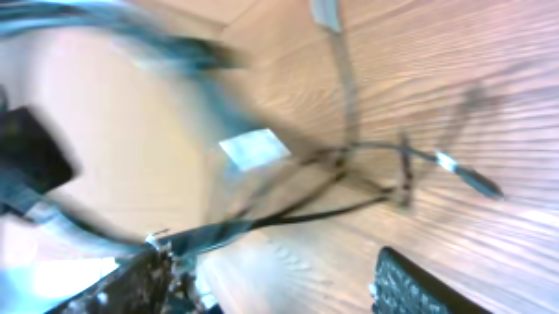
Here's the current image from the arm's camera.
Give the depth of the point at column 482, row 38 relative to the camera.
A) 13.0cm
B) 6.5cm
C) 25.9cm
C
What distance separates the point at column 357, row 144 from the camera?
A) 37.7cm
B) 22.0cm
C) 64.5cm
A
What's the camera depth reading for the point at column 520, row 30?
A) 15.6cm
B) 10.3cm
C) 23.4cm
C
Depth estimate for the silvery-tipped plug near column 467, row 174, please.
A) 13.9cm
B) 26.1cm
B
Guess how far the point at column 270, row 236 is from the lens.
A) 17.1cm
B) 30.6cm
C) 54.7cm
C
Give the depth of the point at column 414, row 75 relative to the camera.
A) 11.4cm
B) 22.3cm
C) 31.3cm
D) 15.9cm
C
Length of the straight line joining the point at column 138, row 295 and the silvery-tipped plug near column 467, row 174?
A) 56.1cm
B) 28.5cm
B
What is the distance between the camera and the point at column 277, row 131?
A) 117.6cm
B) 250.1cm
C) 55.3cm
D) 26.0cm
C
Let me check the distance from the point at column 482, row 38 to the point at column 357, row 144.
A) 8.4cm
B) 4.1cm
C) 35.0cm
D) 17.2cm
D
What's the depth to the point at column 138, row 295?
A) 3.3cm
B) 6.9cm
B
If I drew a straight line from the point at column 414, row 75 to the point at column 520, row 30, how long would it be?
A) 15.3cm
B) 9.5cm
B
